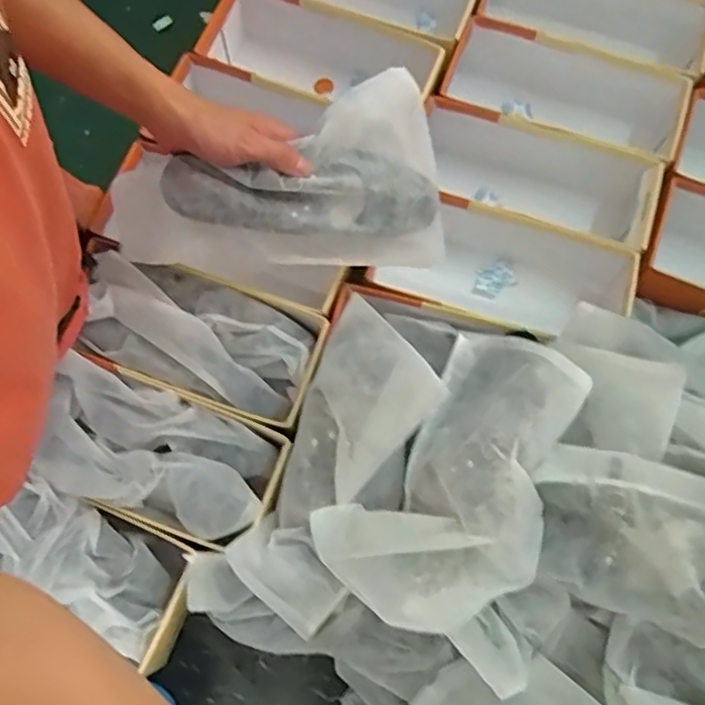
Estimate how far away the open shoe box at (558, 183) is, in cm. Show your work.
Opposite edges: (431, 136), (655, 207)
Actual span across the view ≈ 29.1 cm
Span in pixels = √((655 − 431)² + (207 − 136)²) = 235 px
Focal length ≈ 630 px
Distance = focal length × actual span / span in pixels = 630 × 29.1 / 235 = 78.0 cm
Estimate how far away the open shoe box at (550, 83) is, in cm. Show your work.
Opposite edges: (455, 57), (679, 121)
Actual span across the view ≈ 29.6 cm
Span in pixels = √((679 − 455)² + (121 − 57)²) = 233 px
Distance = focal length × actual span / span in pixels = 630 × 29.6 / 233 = 80.0 cm
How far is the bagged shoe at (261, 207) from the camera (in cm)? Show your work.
Opposite edges: (110, 186), (437, 186)
Actual span across the view ≈ 30.8 cm
Span in pixels = 437 − 110 = 327 px
Distance = focal length × actual span / span in pixels = 630 × 30.8 / 327 = 59.3 cm
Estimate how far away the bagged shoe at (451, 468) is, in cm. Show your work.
Opposite edges: (584, 373), (369, 608)
Actual span across the view ≈ 26.6 cm
Span in pixels = √((584 − 369)² + (608 − 373)²) = 319 px
Distance = focal length × actual span / span in pixels = 630 × 26.6 / 319 = 52.5 cm
